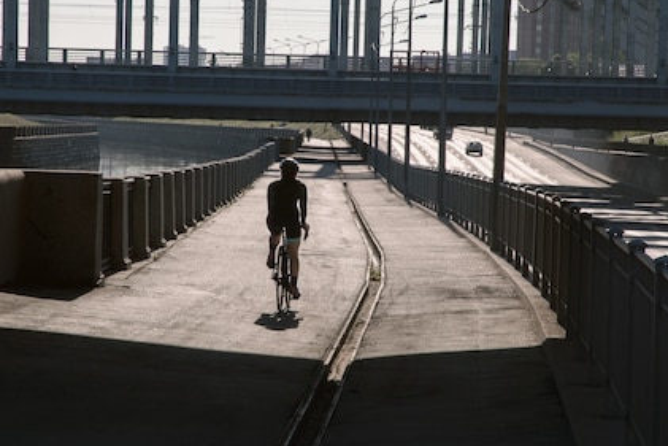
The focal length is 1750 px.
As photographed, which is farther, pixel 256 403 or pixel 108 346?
pixel 108 346

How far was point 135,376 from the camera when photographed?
15978mm

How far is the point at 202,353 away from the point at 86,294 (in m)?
4.71

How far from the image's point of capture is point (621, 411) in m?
12.8

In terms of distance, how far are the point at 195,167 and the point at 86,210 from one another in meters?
20.5

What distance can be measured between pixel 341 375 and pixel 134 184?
39.1 feet

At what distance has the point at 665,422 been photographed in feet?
30.4

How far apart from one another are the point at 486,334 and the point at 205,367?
192 inches

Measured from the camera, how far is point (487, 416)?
14.3 meters

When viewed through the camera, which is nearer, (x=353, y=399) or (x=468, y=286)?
(x=353, y=399)

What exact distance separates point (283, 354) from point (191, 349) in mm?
971

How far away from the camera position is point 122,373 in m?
16.1

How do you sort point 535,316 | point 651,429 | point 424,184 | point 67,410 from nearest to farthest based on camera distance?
point 651,429, point 67,410, point 535,316, point 424,184

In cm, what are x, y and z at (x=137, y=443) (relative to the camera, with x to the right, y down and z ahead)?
(-139, 156, 1240)

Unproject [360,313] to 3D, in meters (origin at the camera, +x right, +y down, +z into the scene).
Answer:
(0.37, 1.25, 24.21)

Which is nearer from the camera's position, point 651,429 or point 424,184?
point 651,429

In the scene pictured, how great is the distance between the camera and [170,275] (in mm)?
26918

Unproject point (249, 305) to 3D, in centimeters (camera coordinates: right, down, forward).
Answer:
(-113, 111, 2359)

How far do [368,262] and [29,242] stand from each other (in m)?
11.7

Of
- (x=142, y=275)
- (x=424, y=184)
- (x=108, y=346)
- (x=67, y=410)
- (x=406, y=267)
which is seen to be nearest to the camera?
(x=67, y=410)

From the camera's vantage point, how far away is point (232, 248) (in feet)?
114

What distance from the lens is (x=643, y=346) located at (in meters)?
10.4

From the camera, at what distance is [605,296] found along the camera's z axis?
1332 centimetres
